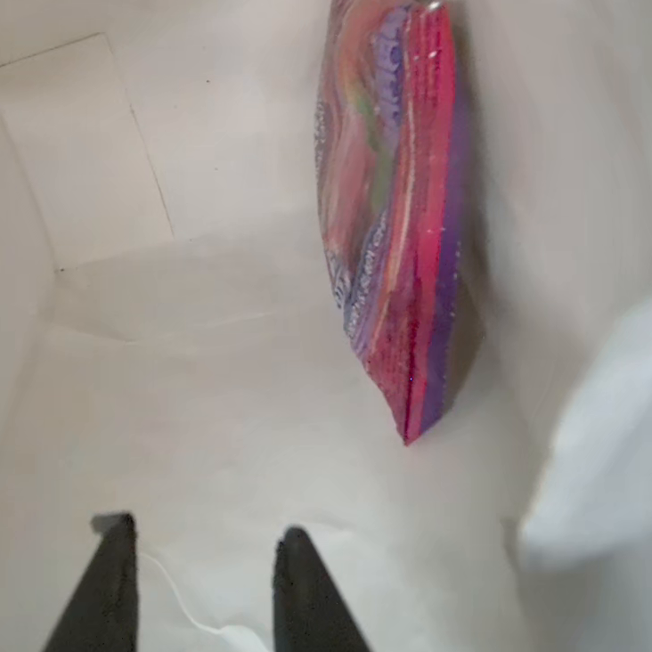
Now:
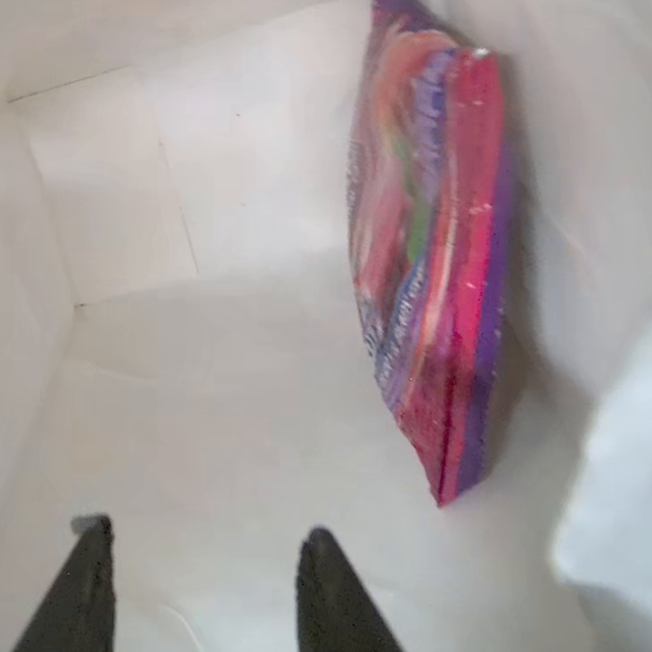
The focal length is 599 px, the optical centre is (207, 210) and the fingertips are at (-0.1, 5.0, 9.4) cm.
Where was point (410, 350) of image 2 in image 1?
[375, 297]
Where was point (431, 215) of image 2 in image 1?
[392, 167]
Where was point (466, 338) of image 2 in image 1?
[426, 283]
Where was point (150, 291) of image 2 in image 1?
[127, 255]
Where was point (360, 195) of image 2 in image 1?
[327, 154]
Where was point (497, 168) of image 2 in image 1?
[451, 117]
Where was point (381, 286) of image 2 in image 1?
[348, 239]
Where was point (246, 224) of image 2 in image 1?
[219, 186]
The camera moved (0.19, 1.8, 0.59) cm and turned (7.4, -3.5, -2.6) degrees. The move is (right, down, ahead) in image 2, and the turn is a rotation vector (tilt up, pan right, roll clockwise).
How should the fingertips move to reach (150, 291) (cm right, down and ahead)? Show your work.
Same point in image 1: (127, 255)
Lens distortion: small, but non-square pixels can throw off triangulation
Depth by eye ~ 32.2 cm
Right of the camera ~ -3.1 cm
Down from the camera ~ 4.1 cm
Offset = (right, down, depth) - fingertips = (-3.1, 4.1, 32.2) - (-0.1, 5.0, 9.4) = (-3.0, -0.9, 22.8) cm
Between the fingers? no
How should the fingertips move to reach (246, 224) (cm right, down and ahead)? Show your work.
Same point in image 1: (219, 186)
Lens distortion: small, but non-square pixels can throw off triangulation
Depth by eye ~ 30.6 cm
Right of the camera = (x - centre x) * depth / focal length = (246 - 207) * 30.6 / 599 = 2.0 cm
Down from the camera = (y - centre y) * depth / focal length = (224 - 210) * 30.6 / 599 = 0.7 cm
Offset = (right, down, depth) - fingertips = (2.0, 0.7, 30.6) - (-0.1, 5.0, 9.4) = (2.1, -4.3, 21.2) cm
Between the fingers? no
